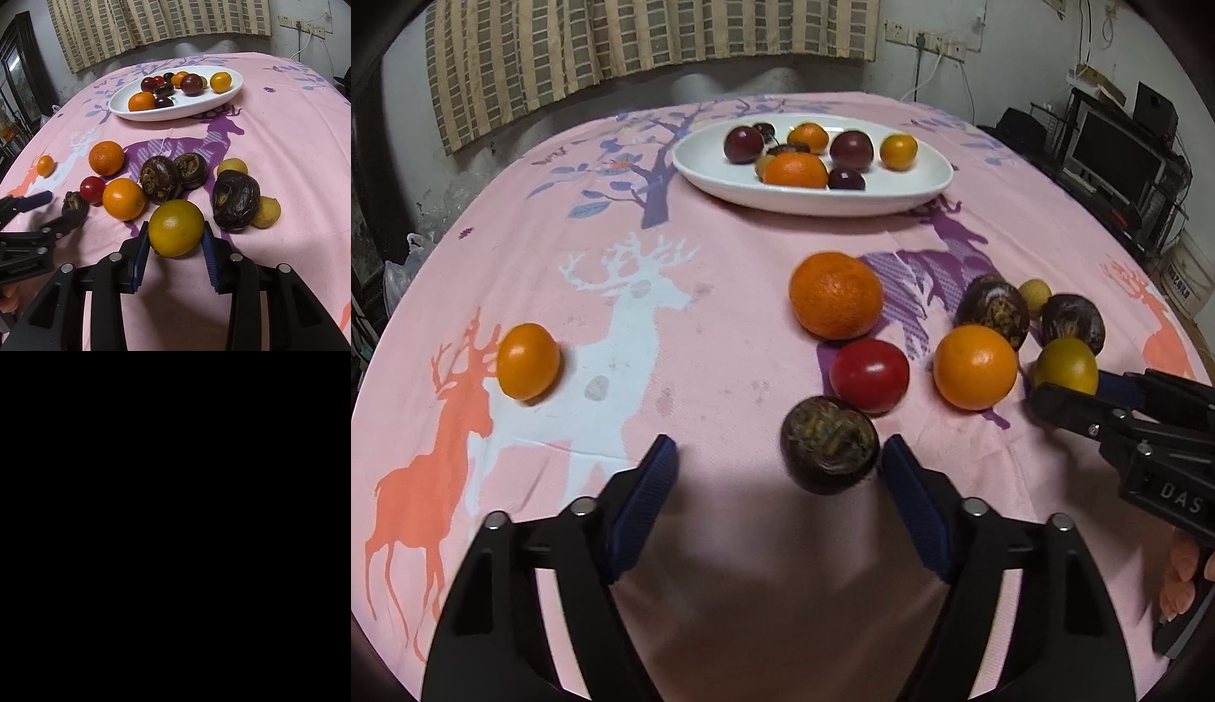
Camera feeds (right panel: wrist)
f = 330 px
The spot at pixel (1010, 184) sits 30cm from the camera.
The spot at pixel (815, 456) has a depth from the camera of 11cm.
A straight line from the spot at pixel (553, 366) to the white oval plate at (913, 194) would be 23cm long.
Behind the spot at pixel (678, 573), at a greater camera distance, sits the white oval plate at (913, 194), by 9cm.
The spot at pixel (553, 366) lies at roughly 14cm from the camera.
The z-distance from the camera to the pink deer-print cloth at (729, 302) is 17cm.
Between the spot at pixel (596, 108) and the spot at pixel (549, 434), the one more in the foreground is the spot at pixel (549, 434).
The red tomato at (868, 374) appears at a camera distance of 12cm.
